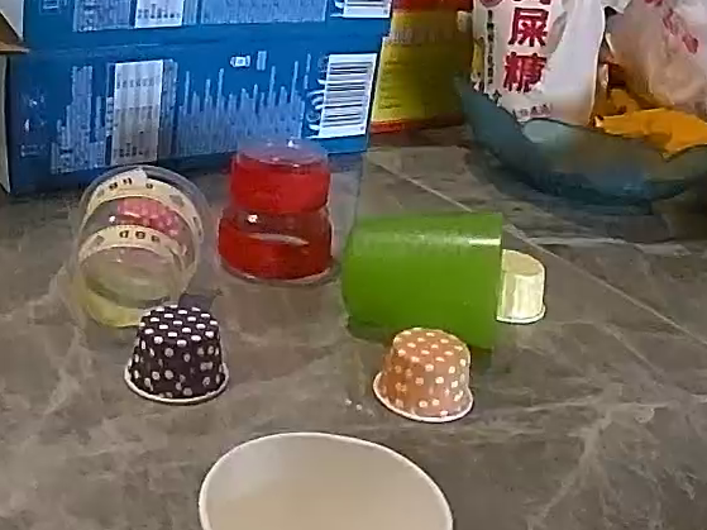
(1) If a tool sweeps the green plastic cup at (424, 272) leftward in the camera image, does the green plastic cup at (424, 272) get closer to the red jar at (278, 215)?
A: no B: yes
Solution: B: yes
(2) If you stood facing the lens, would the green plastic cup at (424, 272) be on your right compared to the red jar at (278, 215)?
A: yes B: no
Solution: B: no
